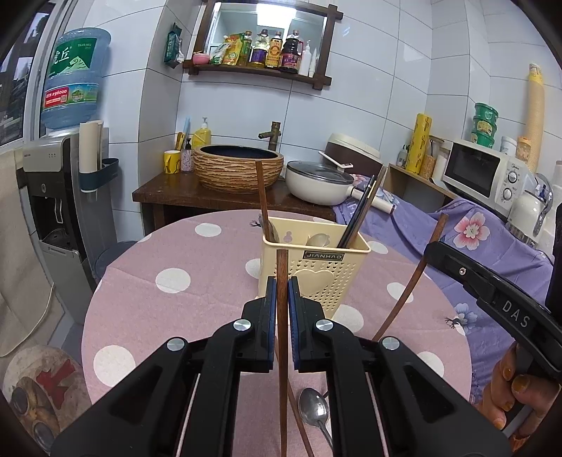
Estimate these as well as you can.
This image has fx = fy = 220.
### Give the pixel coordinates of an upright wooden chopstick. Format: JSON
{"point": [281, 274]}

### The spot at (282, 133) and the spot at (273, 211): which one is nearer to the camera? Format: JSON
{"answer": "spot at (273, 211)"}

